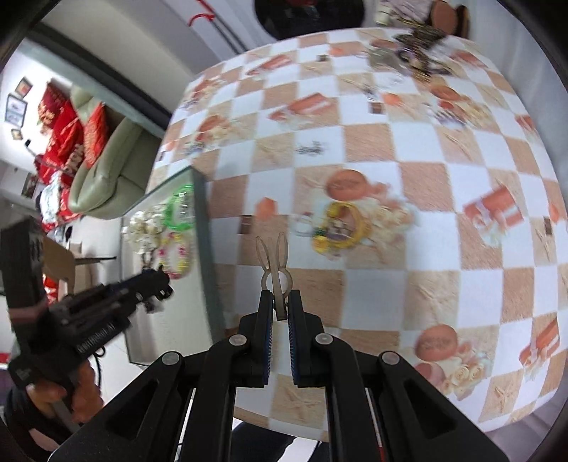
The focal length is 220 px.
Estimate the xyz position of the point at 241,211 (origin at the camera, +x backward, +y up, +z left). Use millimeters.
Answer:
(-291, 41, 50)

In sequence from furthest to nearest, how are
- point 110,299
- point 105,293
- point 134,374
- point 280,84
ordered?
point 134,374, point 280,84, point 105,293, point 110,299

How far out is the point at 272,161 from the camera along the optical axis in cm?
28.9

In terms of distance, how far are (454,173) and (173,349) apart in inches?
18.17

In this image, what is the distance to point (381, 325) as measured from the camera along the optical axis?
0.642ft

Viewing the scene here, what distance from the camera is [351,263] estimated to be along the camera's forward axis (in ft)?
0.727

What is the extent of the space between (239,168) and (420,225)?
25.6cm

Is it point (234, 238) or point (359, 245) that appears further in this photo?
point (234, 238)

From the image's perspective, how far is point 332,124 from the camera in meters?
0.266

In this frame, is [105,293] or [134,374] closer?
[105,293]

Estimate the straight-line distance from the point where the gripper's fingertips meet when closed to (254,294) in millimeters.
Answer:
135

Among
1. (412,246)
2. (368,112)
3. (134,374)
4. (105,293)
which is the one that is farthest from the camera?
(134,374)

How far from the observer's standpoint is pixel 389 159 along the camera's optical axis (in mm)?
226

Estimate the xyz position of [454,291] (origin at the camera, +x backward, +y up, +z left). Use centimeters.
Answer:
(-17.0, -5.1, -18.4)

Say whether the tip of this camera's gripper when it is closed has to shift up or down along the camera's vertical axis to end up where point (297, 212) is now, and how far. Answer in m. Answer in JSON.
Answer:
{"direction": "up", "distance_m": 0.072}

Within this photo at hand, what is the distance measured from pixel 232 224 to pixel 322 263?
0.133 meters

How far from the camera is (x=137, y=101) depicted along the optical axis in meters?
0.717

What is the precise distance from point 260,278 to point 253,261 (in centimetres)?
2.4

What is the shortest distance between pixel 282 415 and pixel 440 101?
1.584ft

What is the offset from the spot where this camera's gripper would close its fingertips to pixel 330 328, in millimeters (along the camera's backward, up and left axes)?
(-86, -55, -54)

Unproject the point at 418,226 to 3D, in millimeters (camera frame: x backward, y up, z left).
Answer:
(-200, 17, -150)

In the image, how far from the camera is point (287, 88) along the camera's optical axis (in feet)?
1.030

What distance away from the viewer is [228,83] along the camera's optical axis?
38.4 centimetres

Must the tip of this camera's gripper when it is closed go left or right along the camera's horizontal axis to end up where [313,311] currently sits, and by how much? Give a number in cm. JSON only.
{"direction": "right", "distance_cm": 3.7}

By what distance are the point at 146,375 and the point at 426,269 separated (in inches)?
9.44

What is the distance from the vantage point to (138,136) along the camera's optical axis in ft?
2.843
